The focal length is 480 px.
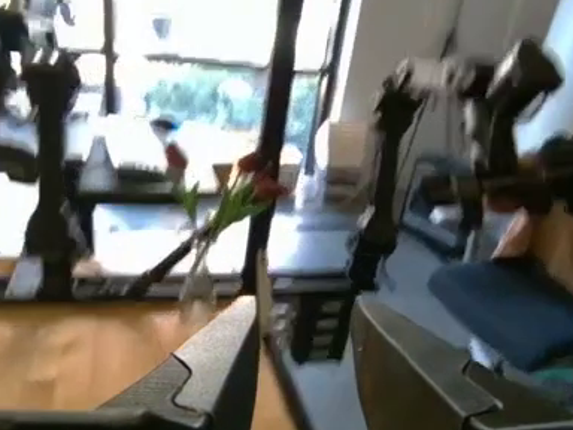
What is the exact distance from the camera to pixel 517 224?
2137 mm

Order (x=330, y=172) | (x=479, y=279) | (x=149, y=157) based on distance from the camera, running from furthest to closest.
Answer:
(x=330, y=172)
(x=479, y=279)
(x=149, y=157)

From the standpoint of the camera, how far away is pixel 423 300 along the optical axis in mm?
3094

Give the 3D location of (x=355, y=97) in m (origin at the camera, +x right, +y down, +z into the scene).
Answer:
(0.491, -0.839, 3.557)

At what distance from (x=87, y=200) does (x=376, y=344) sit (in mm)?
1188

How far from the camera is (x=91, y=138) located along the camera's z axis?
1.282m

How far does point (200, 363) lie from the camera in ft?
0.236

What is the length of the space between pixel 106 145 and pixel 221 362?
141.1 cm

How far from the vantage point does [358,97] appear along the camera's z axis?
3.560m

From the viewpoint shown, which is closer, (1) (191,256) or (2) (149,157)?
(1) (191,256)

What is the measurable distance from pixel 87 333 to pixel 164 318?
0.453ft

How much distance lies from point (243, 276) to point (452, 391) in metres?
0.910

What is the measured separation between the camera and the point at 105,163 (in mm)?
1294

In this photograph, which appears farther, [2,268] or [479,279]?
[479,279]

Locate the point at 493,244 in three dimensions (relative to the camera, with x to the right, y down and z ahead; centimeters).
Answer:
(94.8, 13.7, 227.3)

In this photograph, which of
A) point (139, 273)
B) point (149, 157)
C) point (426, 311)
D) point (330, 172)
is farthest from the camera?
point (330, 172)

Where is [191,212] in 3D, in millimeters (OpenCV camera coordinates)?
(-161, -3, 809)

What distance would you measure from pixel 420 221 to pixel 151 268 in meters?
2.940

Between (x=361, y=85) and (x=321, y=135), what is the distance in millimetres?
442

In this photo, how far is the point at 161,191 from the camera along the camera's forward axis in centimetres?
122.9

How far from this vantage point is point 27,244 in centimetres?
78.8

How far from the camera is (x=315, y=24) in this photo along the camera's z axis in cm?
356.4

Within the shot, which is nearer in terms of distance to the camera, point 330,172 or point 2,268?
point 2,268
